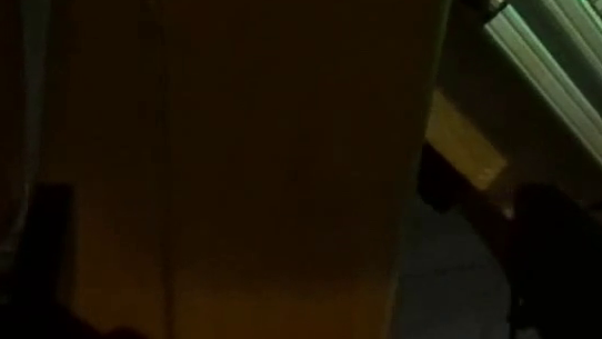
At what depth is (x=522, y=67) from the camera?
1.151 feet

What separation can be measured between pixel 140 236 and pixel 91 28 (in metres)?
0.08

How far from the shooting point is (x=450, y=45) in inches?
14.15

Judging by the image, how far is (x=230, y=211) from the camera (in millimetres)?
262

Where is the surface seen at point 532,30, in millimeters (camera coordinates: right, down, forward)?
(89, -56, 342)

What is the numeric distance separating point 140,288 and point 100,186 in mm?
46

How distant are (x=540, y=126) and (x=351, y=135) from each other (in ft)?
0.53

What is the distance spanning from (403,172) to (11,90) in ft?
0.42

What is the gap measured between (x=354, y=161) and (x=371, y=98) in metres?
0.02

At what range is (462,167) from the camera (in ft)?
1.41

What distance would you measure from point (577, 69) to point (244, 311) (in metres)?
0.17

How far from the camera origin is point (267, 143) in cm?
25.1

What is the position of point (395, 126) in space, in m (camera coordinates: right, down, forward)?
(0.028, -0.014, 0.263)

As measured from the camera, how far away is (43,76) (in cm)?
21.0

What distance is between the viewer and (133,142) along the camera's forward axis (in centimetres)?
23.4

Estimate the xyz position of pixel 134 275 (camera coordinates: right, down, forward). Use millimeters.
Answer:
(-54, 35, 266)

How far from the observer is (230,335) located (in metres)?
0.30

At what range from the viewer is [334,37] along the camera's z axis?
9.27 inches
